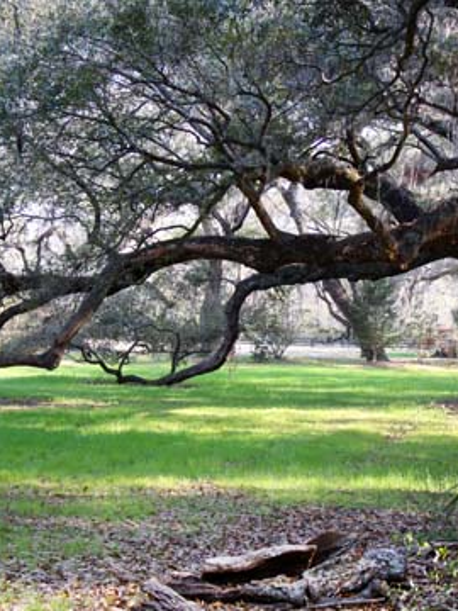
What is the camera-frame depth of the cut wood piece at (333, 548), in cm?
588.7
